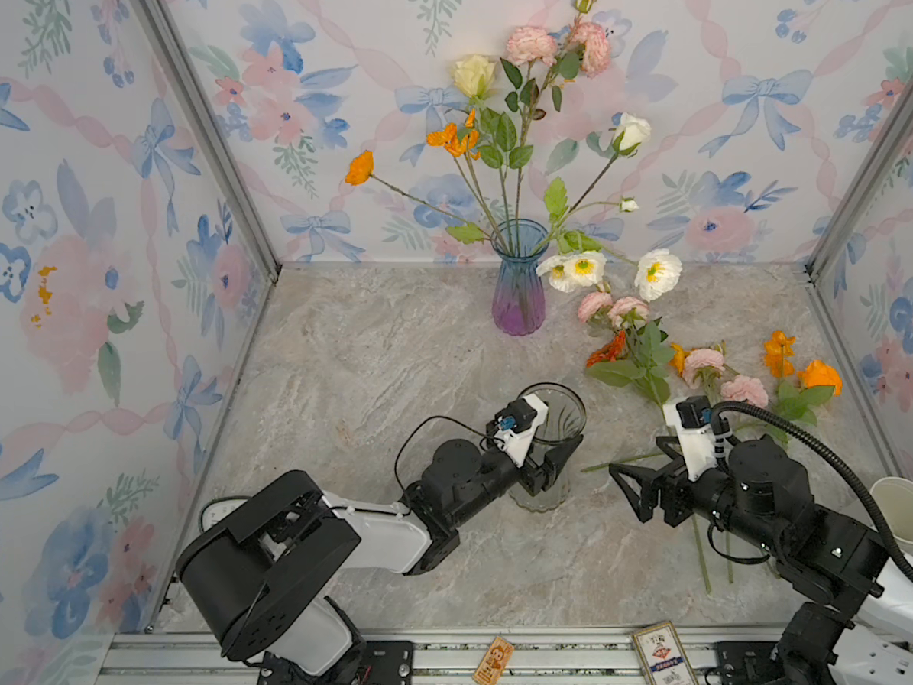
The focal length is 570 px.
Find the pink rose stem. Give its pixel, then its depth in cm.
(534, 60), 85.4 cm
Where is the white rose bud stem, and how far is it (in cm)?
(631, 131), 83.6 cm
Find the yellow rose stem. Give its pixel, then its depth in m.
(474, 76), 0.892 m
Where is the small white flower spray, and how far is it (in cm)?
(581, 259), 68.4 cm
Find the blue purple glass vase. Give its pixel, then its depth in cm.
(519, 293), 105.1 cm
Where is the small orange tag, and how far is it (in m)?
(496, 657), 0.759 m
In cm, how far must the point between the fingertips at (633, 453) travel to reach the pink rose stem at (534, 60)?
58.9
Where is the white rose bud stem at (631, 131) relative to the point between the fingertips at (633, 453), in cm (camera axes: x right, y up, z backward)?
1.4, 45.3, -8.0
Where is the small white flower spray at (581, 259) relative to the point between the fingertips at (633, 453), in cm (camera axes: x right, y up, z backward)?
-7.8, 24.9, 7.2
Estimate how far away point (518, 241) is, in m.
1.010
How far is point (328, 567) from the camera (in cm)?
45.7
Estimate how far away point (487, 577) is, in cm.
83.8
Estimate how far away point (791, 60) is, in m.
0.929
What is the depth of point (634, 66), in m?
0.937
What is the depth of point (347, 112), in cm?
99.8
